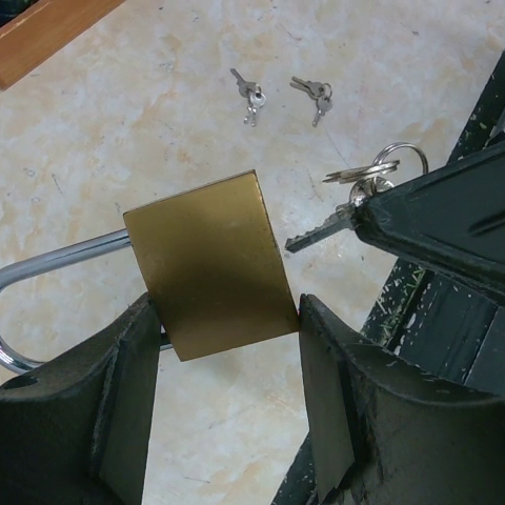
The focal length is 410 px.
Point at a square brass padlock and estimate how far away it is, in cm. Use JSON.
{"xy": [204, 242], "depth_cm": 13.0}
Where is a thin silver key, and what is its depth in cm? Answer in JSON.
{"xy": [342, 220], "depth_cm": 14.1}
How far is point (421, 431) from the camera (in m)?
0.052
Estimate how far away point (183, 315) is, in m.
0.138
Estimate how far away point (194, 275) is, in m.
0.133
